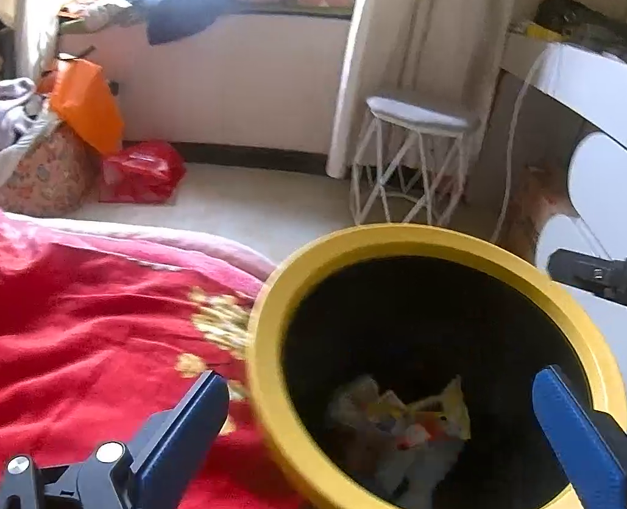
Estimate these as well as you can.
The distance from the surface at <439, 125> to the surface at <157, 19> is 45 in.
In the real scene, the surface at <577, 2> and the surface at <546, 152> are separated by 24 in, point to point.
The vector from the surface at <448, 77> to the surface at <473, 288> has a length of 42 in.
From the viewpoint of this photo, the surface at <473, 288> is 13 in away.
Between the surface at <577, 2> and the surface at <504, 290>, the one more in the foreground is the surface at <504, 290>.
Seen from the camera, the surface at <157, 19> lies at a depth of 45 in.
